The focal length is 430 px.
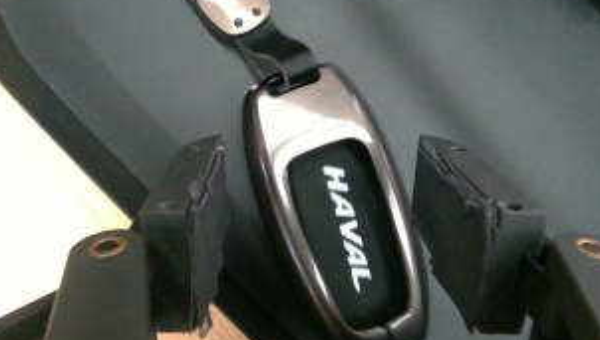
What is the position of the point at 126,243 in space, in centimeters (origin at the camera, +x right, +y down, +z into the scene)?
(-2.7, 1.1, 6.7)

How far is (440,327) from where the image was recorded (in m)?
0.14

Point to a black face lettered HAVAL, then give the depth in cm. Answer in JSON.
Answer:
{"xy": [340, 213], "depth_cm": 10.7}

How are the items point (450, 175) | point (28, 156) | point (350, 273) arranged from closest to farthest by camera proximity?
point (450, 175)
point (350, 273)
point (28, 156)

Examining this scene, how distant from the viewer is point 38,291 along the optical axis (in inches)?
5.31

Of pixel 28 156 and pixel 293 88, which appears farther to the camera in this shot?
pixel 28 156

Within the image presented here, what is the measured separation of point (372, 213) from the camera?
0.11m

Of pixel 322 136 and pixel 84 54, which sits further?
pixel 84 54

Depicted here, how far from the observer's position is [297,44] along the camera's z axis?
4.80 inches

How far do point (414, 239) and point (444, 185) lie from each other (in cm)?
2.6

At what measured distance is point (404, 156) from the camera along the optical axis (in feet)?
0.46

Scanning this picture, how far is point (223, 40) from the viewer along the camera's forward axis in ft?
0.45

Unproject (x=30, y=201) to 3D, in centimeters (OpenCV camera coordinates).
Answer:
(-8.6, 1.0, 13.5)

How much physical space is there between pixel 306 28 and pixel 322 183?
5.9cm

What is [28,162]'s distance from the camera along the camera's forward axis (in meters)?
0.13

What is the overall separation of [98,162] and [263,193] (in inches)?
2.34

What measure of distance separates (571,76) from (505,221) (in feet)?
0.34

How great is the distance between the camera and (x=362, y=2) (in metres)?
0.14
